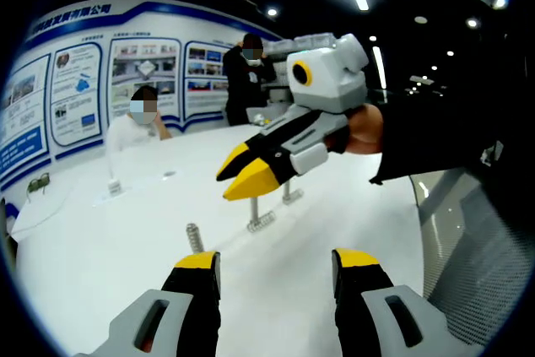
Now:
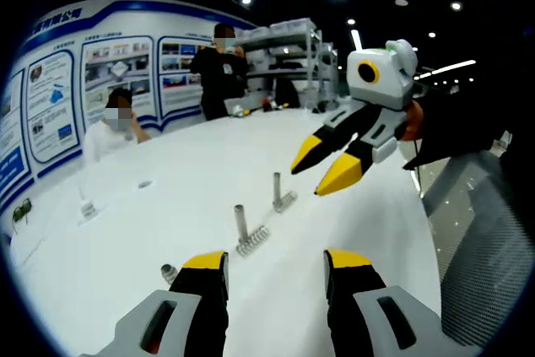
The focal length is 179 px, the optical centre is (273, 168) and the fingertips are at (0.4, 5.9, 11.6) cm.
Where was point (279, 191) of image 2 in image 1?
[289, 188]
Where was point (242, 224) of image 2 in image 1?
[254, 208]
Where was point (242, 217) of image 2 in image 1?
[255, 203]
